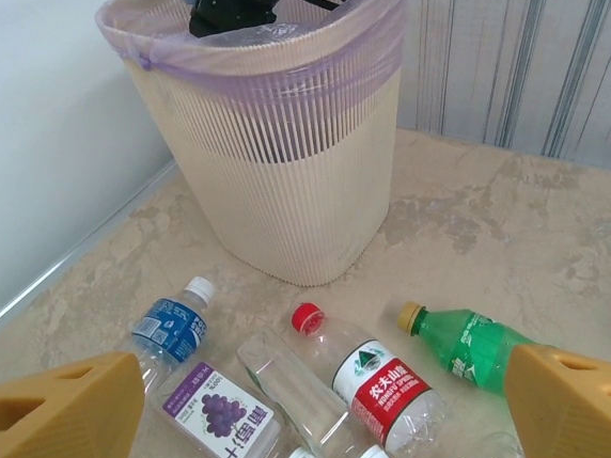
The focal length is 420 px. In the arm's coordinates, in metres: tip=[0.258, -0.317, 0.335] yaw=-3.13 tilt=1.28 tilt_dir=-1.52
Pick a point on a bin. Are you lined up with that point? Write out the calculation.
Bin: pixel (290, 174)
Spot straight below the gripper: below the image
Gap right in the image ≈ -0.041 m
Gap up in the image ≈ 0.242 m
Image right, in the arm's axes = (cos(yaw), sin(yaw)) = (cos(-3.13), sin(-3.13)) = (-1.000, -0.012)
Image up, in the arm's axes = (-sin(yaw), cos(yaw)) = (0.012, -1.000)
Move = gap right · image right + gap up · image up = -0.041 · (-1.000, -0.012) + 0.242 · (0.012, -1.000) = (0.044, -0.242) m
New position = tip + move = (0.258, -0.317) + (0.044, -0.242) = (0.302, -0.559) m
Length of the move = √(0.044² + (-0.242)²) = 0.246 m
Lined up (within 0.02 m)? 0.246 ≥ 0.02, so no
